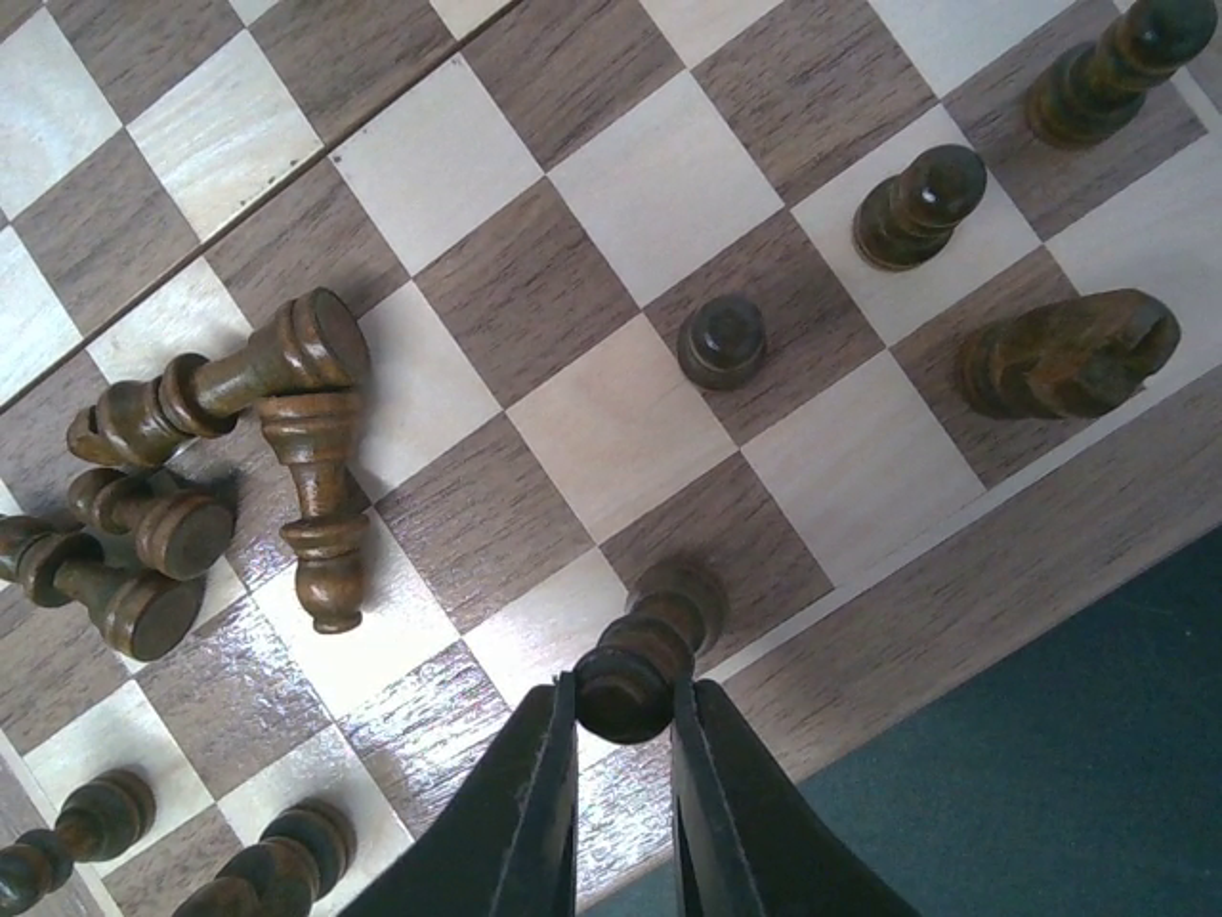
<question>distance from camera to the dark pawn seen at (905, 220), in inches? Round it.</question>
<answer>About 4 inches.</answer>
